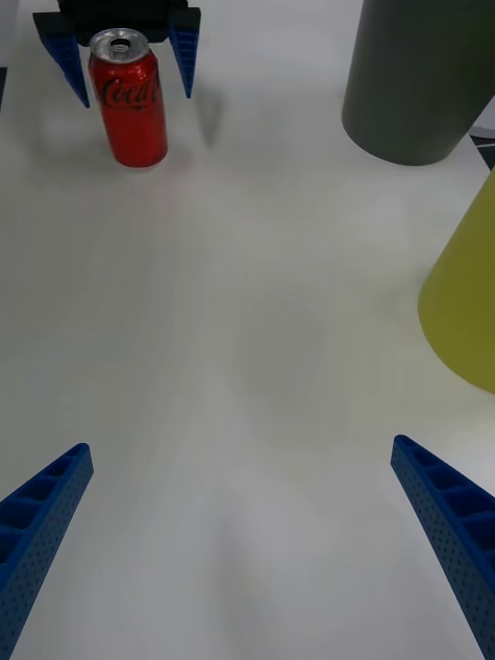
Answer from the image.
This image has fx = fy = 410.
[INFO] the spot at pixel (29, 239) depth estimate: 389 mm
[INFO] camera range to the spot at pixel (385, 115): 475 mm
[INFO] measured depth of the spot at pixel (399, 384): 372 mm
